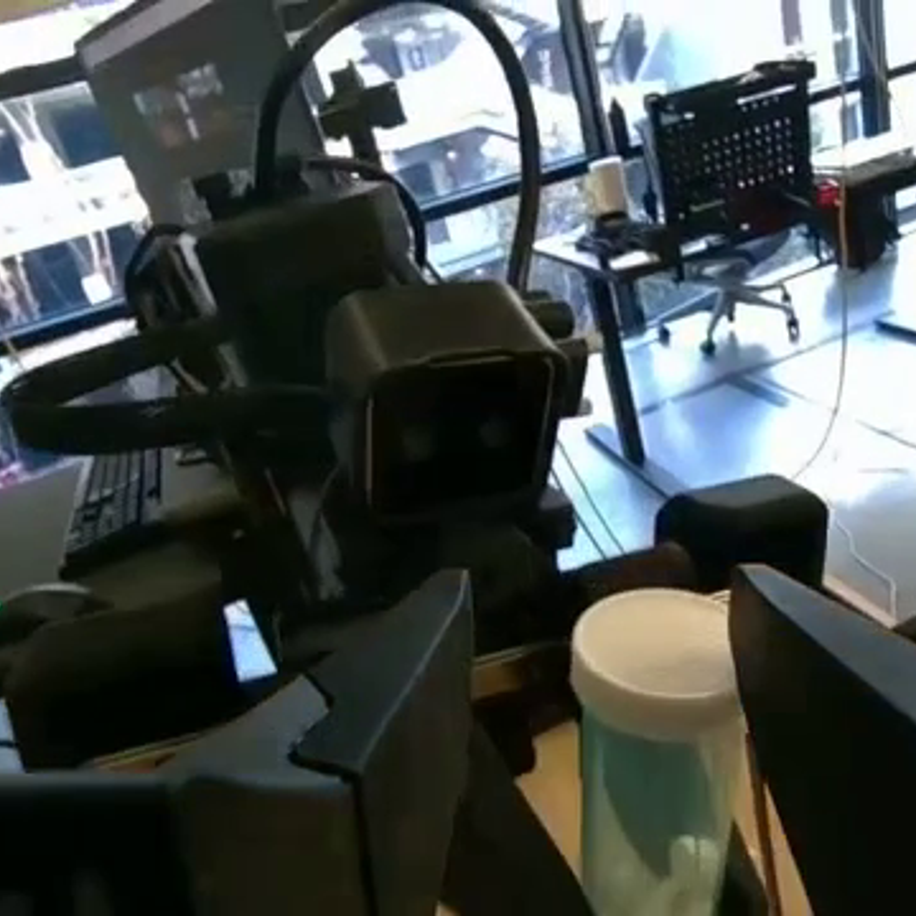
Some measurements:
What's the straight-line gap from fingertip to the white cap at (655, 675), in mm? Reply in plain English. Straight-line range from the fingertips to the white cap at (655, 675): 11 millimeters.
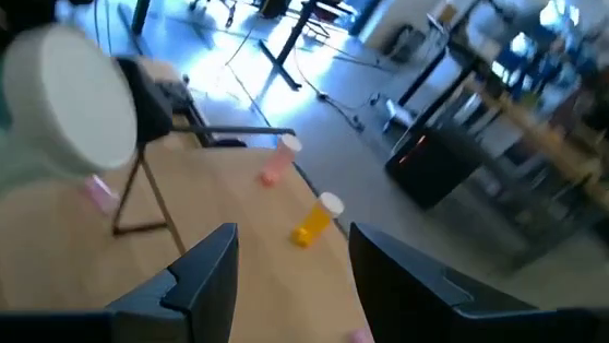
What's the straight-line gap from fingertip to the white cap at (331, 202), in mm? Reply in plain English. Straight-line range from the fingertips to the white cap at (331, 202): 242 millimeters.
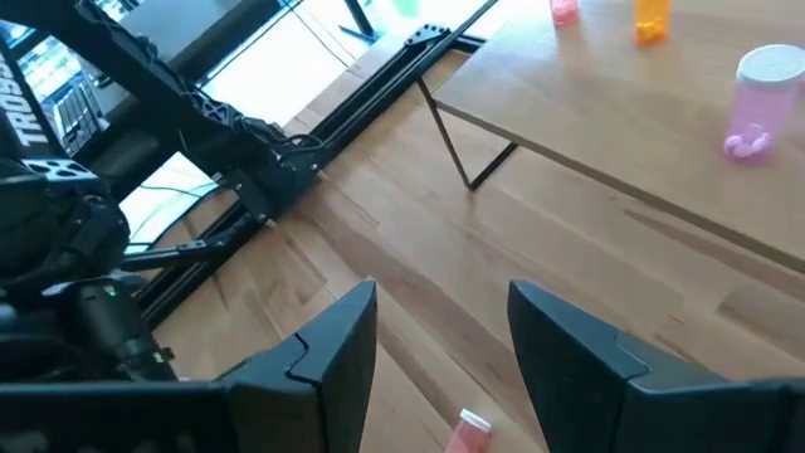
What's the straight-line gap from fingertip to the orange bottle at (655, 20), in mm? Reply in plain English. Straight-line range from the fingertips to the orange bottle at (655, 20): 317 millimeters.
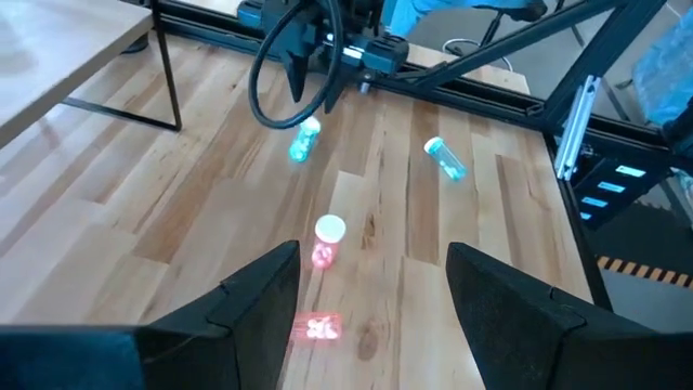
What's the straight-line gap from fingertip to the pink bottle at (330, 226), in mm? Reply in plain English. Straight-line range from the fingertips to the pink bottle at (330, 226): 210 millimeters.
